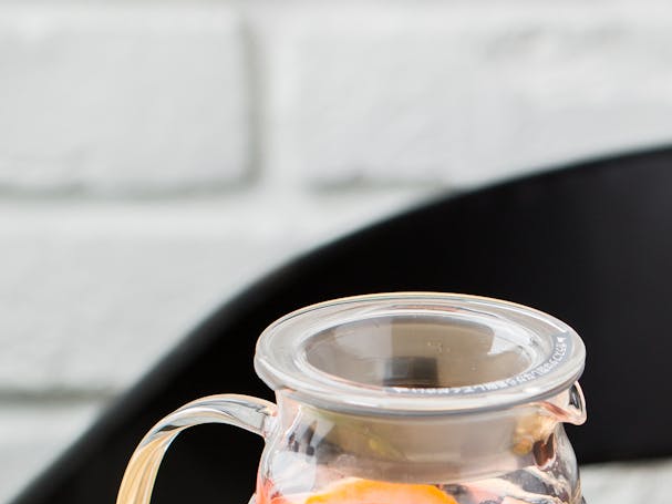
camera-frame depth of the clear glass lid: 65.9 cm.
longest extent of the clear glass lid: 9.1 cm.
